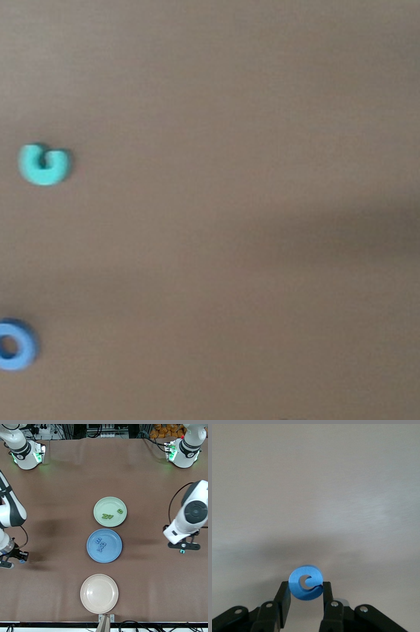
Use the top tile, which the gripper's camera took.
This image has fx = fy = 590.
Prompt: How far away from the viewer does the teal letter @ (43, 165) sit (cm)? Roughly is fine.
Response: Estimated at 32 cm.

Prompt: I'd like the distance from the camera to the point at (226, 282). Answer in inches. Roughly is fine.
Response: The depth is 13 in.

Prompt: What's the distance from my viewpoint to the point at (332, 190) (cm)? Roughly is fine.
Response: Looks like 32 cm.

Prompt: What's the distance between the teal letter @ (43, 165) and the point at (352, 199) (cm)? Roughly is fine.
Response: It comes to 17 cm.

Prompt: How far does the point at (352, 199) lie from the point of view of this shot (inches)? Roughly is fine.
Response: 12 in or so.

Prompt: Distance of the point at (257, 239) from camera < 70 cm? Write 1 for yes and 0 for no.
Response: 1

